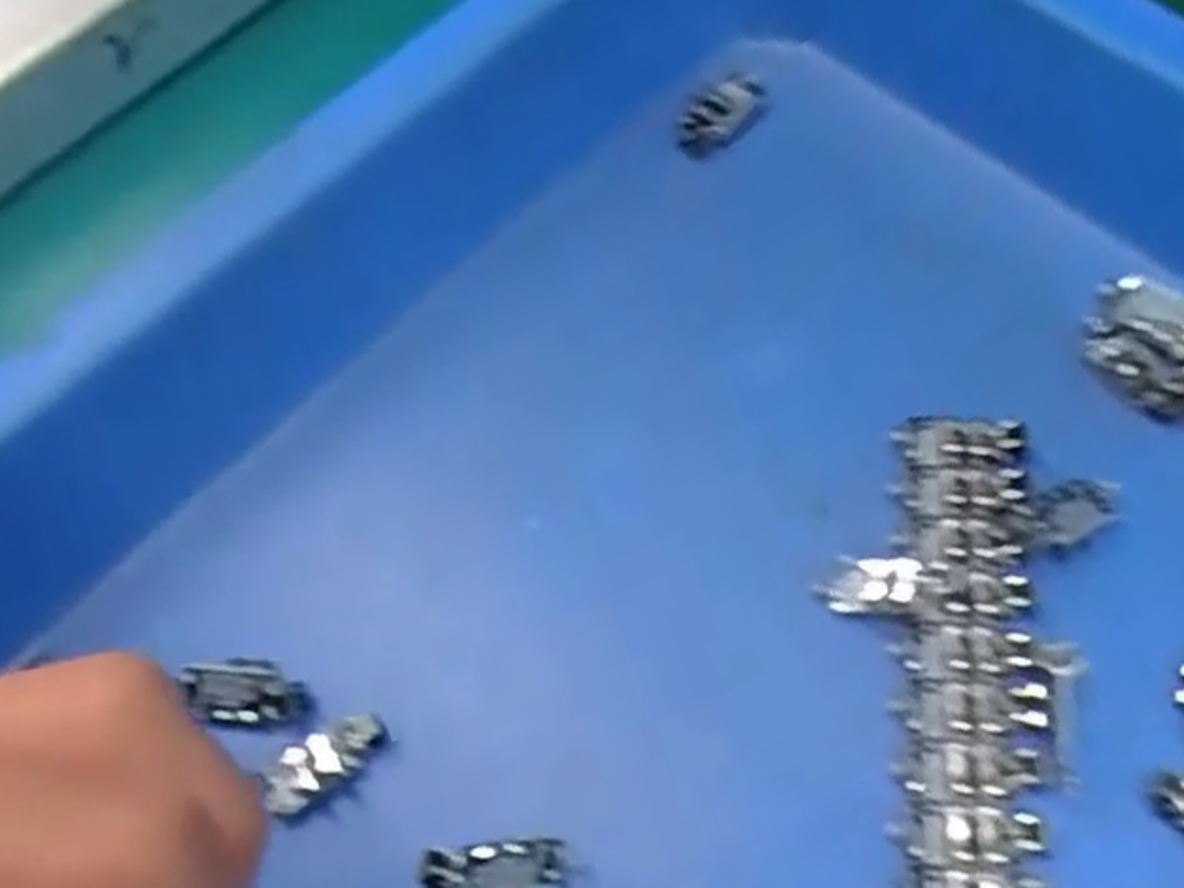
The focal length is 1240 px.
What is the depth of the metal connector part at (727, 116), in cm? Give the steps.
Edges: (680, 149), (760, 82)
Real span ≈ 2.4 cm
Span in the image = √((760 - 680)² + (149 - 82)²) = 104 px
Distance = focal length · real span / span in the image = 1240 · 2.4 / 104 = 28.6 cm
